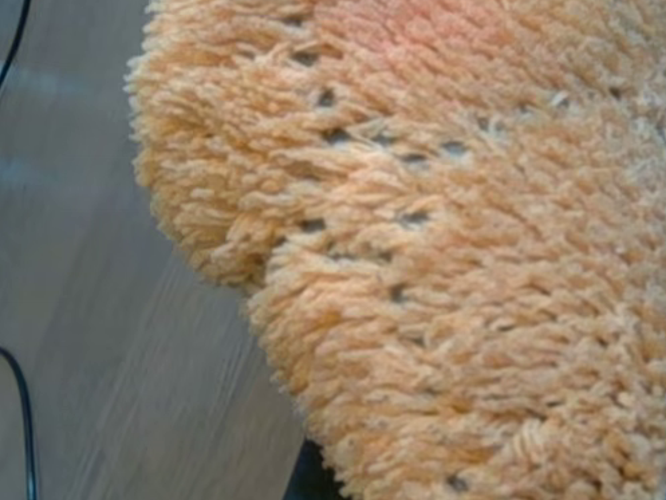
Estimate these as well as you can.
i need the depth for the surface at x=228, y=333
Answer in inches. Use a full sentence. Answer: From the lens, the surface at x=228, y=333 is about 17.6 in away.
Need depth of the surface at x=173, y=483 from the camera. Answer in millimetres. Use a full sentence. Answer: Along the camera's viewing axis, the surface at x=173, y=483 is 474 mm out.
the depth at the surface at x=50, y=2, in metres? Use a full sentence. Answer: The camera is separated from the surface at x=50, y=2 by 0.790 m.
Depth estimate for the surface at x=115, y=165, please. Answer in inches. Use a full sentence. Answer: The range from the camera to the surface at x=115, y=165 is 23.9 in.
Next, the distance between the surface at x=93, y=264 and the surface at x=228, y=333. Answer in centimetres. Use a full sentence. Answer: From the surface at x=93, y=264 to the surface at x=228, y=333 it is 20.6 cm.
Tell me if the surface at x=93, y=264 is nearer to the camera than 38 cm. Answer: nope
